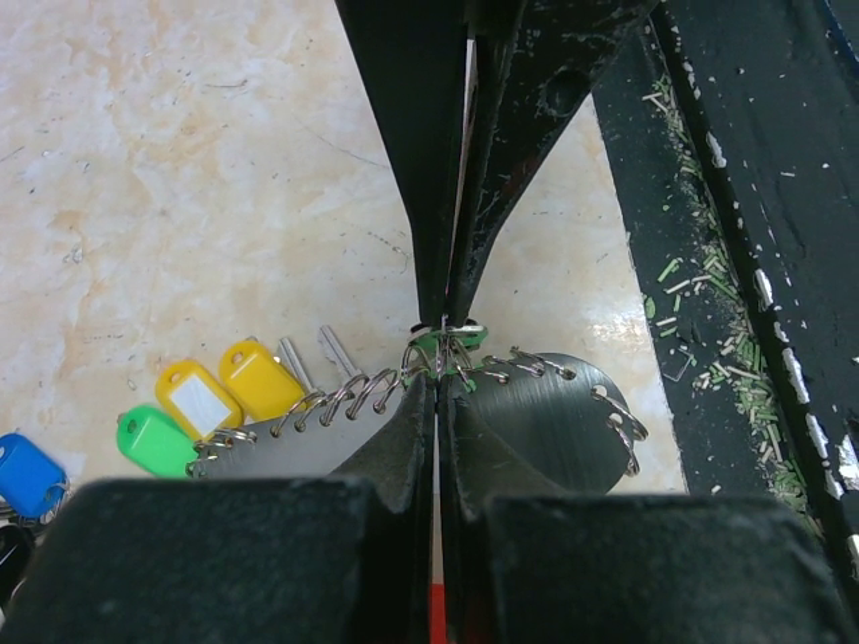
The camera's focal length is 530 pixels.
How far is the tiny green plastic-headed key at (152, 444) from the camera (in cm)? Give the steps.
Actual size ≈ 2.2 cm
Opposite edges: (139, 465), (171, 417)
Size in the image = √((171 - 139)² + (465 - 417)²) = 58 px
Depth = focal length · actual size / size in the image = 530 · 2.2 / 58 = 20.1 cm
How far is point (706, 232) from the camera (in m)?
0.223
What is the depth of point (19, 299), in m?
0.263
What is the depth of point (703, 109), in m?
0.225
